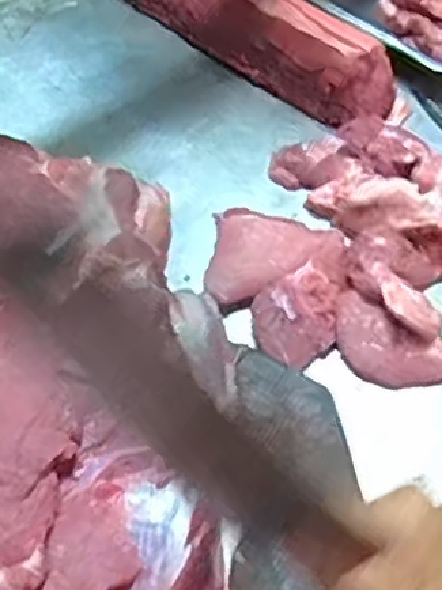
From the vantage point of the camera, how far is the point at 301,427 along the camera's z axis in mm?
578

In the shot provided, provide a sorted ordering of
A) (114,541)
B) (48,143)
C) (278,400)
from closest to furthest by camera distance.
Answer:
(114,541), (278,400), (48,143)

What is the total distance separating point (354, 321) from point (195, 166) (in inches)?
9.92

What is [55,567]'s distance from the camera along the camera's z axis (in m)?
0.459

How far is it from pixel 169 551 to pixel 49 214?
1.113ft

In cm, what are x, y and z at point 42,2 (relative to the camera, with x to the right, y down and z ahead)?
(-21.8, -35.8, 98.6)

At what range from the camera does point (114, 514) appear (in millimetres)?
478

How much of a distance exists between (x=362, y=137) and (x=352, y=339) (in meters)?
0.225

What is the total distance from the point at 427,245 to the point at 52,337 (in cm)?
36.8

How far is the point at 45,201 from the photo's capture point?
709 millimetres

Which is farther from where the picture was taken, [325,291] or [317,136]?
[317,136]

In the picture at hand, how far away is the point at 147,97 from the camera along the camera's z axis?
34.98 inches

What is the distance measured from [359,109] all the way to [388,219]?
154 mm

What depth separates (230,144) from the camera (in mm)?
856

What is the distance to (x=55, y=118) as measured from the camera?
2.846 ft

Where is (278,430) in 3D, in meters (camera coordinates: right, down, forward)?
(0.040, 0.092, 0.575)

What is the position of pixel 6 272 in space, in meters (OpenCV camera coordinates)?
(-0.177, -0.019, 0.690)

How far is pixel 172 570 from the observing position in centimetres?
45.3

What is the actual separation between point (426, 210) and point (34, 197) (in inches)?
13.75

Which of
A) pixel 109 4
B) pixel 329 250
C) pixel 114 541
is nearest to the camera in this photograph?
pixel 114 541

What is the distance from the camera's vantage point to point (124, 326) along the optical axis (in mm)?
547

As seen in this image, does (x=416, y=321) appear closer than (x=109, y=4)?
Yes

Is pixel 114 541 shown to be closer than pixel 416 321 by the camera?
Yes
